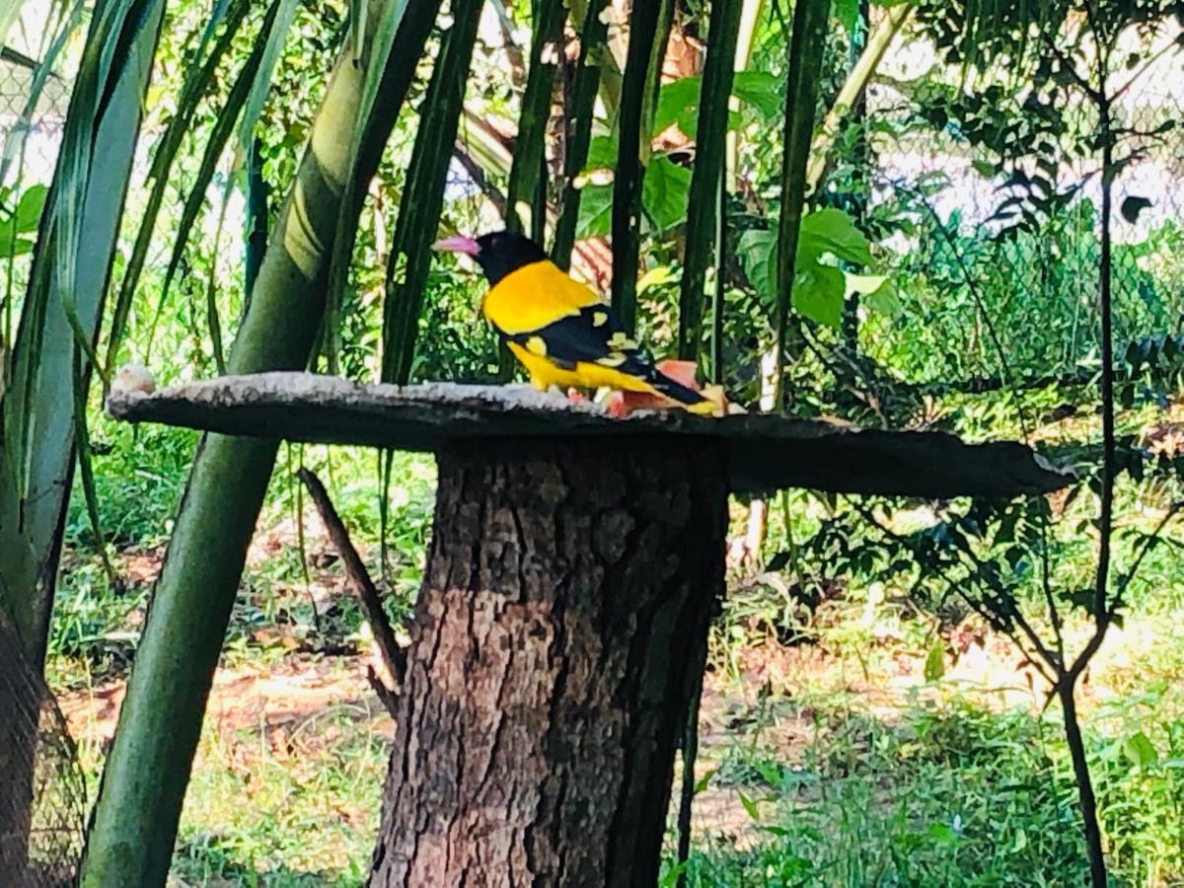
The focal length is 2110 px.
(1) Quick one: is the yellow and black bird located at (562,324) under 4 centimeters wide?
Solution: no
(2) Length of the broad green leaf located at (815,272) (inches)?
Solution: 6.4 inches
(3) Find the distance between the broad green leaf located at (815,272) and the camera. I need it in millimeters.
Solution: 2187 millimeters
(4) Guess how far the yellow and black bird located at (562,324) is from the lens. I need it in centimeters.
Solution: 156.8 centimeters
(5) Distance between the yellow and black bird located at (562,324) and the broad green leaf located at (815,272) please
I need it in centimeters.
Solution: 67.4 centimeters
